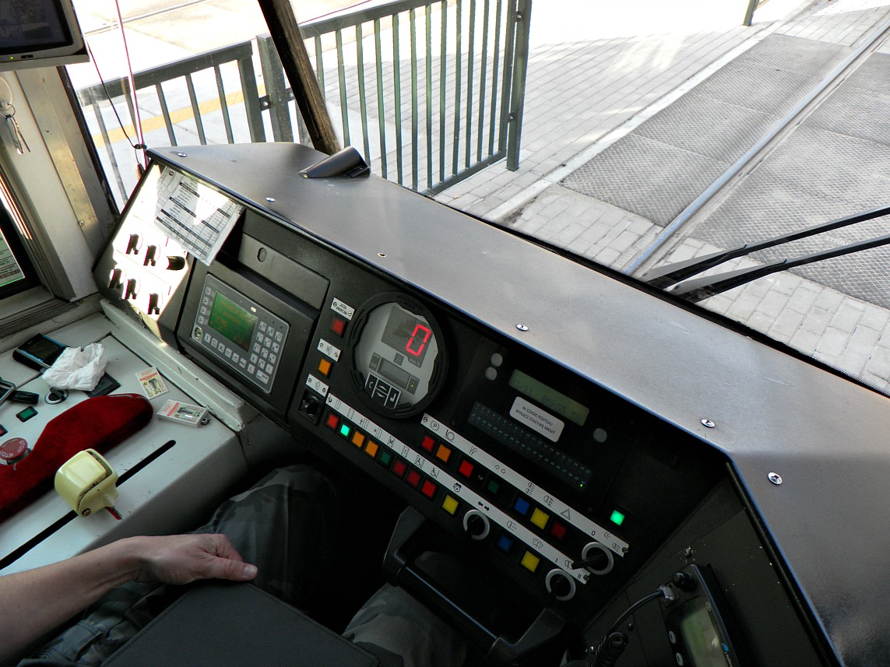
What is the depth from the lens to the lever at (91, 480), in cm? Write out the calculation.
Opposite edges: (88, 448), (88, 515)
Physical size across the view ≈ 8.7 cm
Size in the image = 515 − 448 = 67 px
Focal length ≈ 670 px
Distance = focal length × physical size ÷ size in the image = 670 × 8.7 ÷ 67 = 87.0 cm
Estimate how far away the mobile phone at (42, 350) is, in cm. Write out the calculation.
Opposite edges: (12, 356), (66, 347)
Physical size across the view ≈ 8.9 cm
Size in the image = √((66 − 12)² + (356 − 347)²) = 55 px
Distance = focal length × physical size ÷ size in the image = 670 × 8.9 ÷ 55 = 108.4 cm
